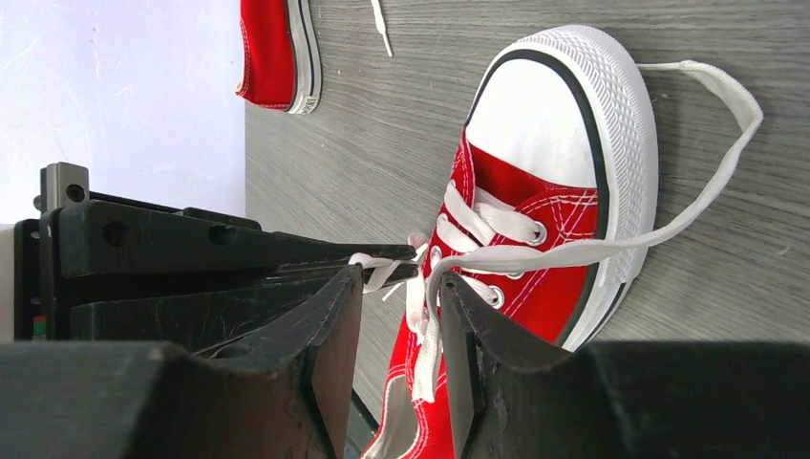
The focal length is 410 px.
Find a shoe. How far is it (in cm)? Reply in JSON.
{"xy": [279, 86], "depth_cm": 36.0}
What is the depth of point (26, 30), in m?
0.483
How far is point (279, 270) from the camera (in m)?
0.156
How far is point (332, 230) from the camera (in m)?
0.401
